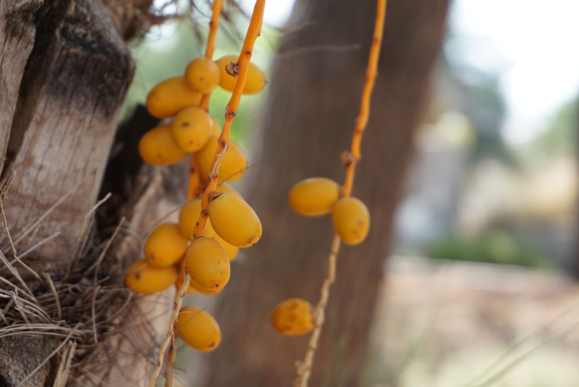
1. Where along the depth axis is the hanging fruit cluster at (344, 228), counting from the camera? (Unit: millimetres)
The hanging fruit cluster at (344, 228) sits about 389 mm away.
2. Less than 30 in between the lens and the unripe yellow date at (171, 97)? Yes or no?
Yes
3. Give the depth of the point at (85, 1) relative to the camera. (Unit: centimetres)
Close to 40 cm.
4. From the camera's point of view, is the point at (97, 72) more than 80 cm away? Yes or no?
No
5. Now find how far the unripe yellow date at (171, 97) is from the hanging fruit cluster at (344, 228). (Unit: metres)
Estimated: 0.11 m.
